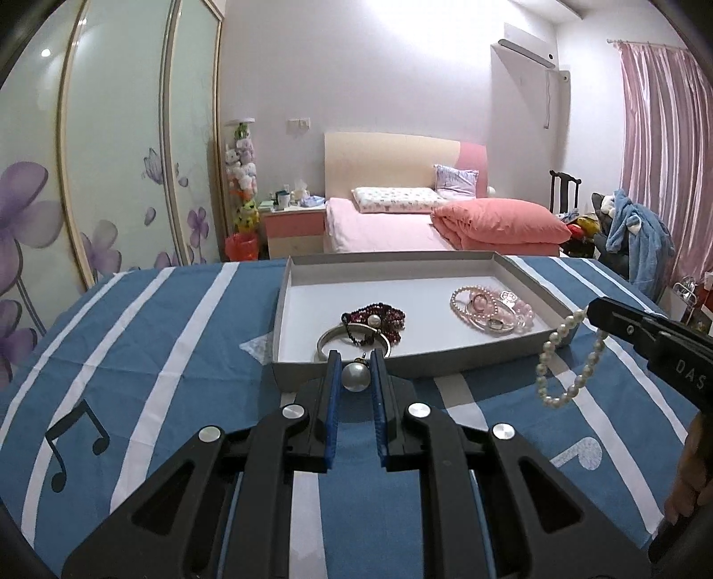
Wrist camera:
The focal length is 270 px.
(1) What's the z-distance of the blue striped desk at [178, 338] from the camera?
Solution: The depth is 262 mm.
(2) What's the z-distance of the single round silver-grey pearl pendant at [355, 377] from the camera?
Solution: The depth is 118 mm.
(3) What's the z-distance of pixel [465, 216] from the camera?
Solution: The depth is 1252 mm.
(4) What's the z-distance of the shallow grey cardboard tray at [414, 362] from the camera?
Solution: The depth is 209 mm.
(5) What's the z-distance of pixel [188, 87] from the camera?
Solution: The depth is 1149 mm.
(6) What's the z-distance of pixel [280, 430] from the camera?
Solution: The depth is 66 mm.
